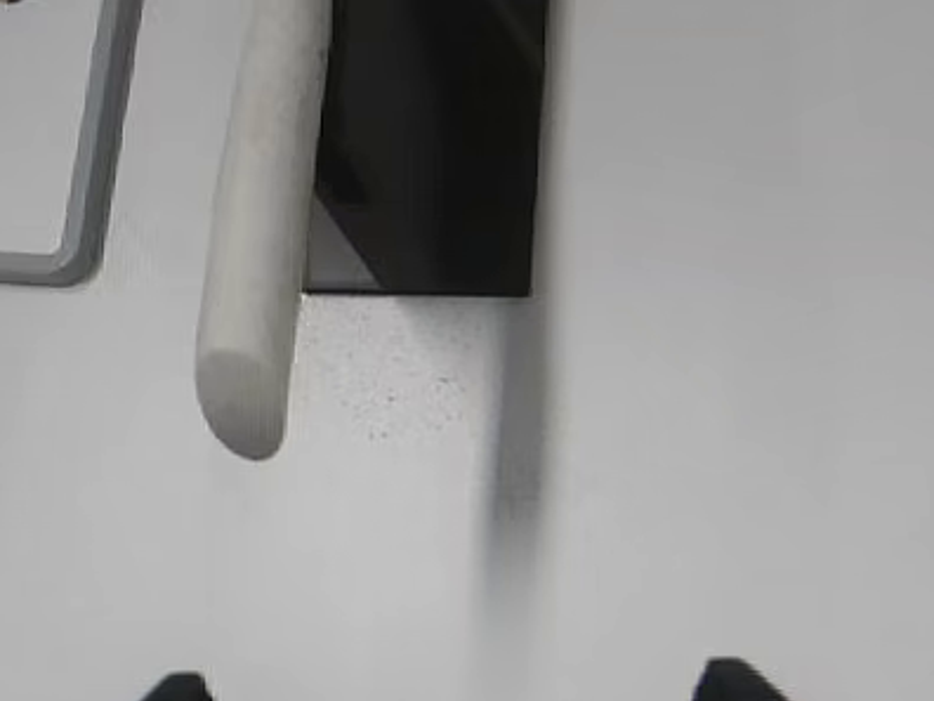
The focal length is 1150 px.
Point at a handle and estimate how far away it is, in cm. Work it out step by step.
Location: (255, 274)
Opposite edges: (215, 213), (308, 225)
Size in pixels = √((308 - 215)² + (225 - 213)²) = 94 px
Actual size ≈ 2.0 cm
Distance from the camera = focal length · actual size / size in pixels = 1150 · 2.0 / 94 = 24.5 cm
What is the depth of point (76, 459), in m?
0.405
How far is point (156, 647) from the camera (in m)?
0.390
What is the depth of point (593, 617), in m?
0.366
